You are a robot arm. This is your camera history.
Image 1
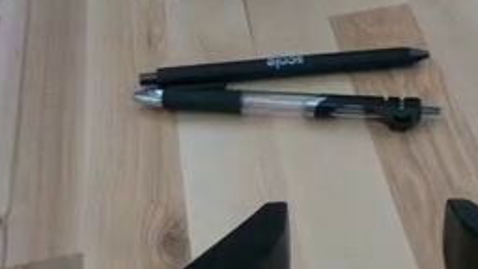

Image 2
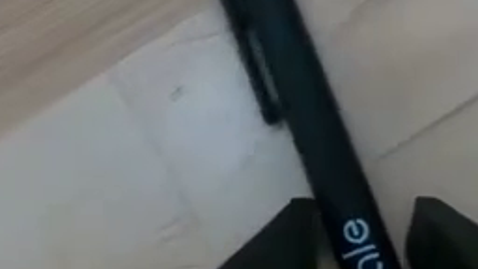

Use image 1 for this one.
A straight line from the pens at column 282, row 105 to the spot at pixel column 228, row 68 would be 0.036 m long.
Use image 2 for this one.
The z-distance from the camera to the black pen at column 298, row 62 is 0.083 m.
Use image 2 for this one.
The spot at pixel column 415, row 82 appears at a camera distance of 0.084 m.
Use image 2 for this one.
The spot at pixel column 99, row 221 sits 0.094 m from the camera.
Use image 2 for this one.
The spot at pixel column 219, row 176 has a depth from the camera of 0.089 m.
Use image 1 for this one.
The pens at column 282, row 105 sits 0.289 m from the camera.
